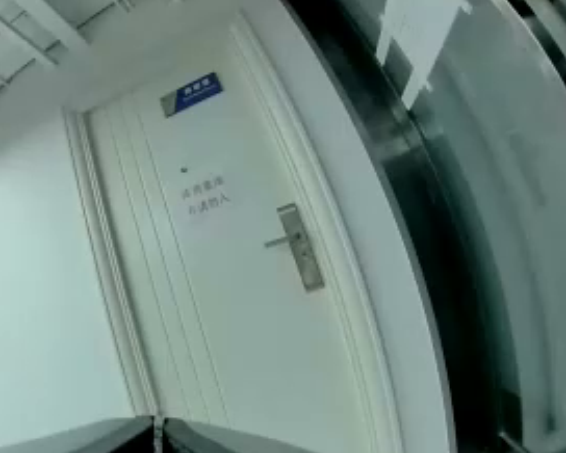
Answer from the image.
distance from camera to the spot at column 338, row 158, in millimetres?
1236 mm.
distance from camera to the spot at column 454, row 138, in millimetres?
889 mm.
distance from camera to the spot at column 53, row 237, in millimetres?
1271 mm.
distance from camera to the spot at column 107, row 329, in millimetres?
1180 mm.
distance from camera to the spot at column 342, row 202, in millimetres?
1207 mm.
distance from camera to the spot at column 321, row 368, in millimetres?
1154 mm.
